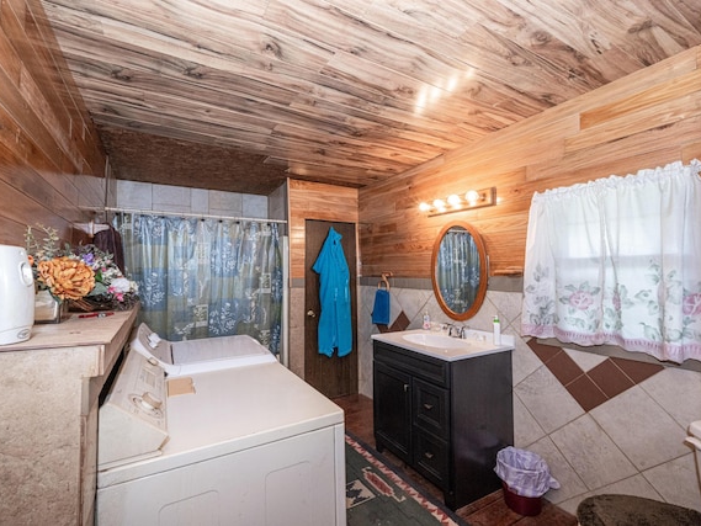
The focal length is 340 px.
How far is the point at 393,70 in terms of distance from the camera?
154cm

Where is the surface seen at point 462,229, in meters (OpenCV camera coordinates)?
(0.82, -0.24, 2.43)

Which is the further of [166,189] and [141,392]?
[166,189]

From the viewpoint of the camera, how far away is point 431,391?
202cm

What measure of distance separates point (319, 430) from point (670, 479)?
1563 mm

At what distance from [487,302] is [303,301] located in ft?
5.56

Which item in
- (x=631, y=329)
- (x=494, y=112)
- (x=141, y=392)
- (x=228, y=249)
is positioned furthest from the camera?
(x=228, y=249)

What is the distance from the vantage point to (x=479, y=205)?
90.7 inches

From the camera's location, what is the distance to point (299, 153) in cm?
255

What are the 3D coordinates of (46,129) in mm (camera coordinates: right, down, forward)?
(-1064, -466, 1207)

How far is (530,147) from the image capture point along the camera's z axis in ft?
6.63

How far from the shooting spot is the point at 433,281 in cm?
269

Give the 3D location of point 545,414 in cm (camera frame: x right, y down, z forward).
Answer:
(114, 88, 193)

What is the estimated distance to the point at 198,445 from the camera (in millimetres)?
1057

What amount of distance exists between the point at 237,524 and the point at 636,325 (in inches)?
72.0

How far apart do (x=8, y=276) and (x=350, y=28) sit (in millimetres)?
1303

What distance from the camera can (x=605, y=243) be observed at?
1.66 metres

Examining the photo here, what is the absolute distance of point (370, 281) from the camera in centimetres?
345

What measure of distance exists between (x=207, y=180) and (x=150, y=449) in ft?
8.70

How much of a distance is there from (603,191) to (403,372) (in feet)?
5.08

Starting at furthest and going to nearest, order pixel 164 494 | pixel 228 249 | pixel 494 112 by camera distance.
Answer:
pixel 228 249, pixel 494 112, pixel 164 494

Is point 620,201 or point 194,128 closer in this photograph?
point 620,201

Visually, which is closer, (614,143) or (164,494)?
(164,494)
